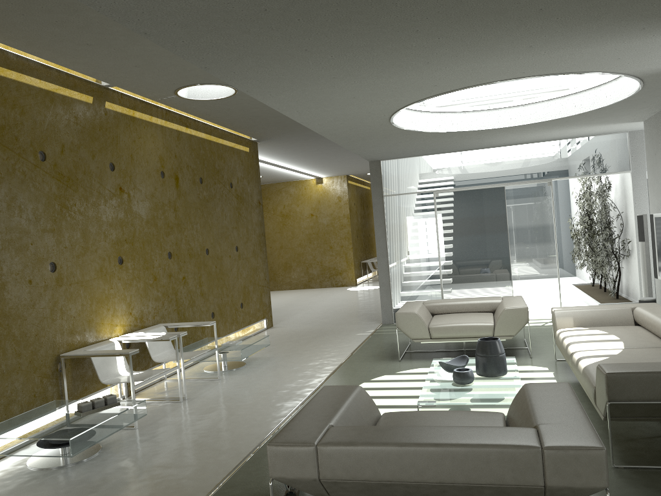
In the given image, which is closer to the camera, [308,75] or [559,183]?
[308,75]

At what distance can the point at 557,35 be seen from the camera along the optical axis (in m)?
3.73

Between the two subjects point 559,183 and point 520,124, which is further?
point 559,183

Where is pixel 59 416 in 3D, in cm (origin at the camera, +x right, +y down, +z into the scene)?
(-211, 131, 445)

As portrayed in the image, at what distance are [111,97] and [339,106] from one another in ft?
8.63

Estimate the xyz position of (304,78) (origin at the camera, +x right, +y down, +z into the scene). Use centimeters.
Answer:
(-19, -126, 425)

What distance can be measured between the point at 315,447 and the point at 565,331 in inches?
146

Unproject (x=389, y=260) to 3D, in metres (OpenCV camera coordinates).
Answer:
(0.97, 0.21, 9.43)

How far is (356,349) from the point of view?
7.61 m

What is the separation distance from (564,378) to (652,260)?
4093 millimetres

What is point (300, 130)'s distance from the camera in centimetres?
939

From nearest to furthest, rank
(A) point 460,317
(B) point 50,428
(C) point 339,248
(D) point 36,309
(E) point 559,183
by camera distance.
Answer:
(B) point 50,428 < (D) point 36,309 < (A) point 460,317 < (E) point 559,183 < (C) point 339,248

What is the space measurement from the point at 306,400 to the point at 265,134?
534cm

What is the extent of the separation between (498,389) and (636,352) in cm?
108

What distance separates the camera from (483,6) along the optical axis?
3129 mm

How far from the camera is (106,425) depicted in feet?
13.9

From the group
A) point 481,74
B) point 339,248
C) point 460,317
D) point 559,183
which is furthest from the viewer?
point 339,248

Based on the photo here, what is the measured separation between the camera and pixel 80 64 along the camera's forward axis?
17.4 ft

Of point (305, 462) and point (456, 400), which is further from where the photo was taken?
point (456, 400)

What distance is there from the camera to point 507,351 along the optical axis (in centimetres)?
675

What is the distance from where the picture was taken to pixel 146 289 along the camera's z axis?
655cm

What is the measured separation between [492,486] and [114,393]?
4.56 meters

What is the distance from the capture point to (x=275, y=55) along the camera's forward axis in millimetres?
3661
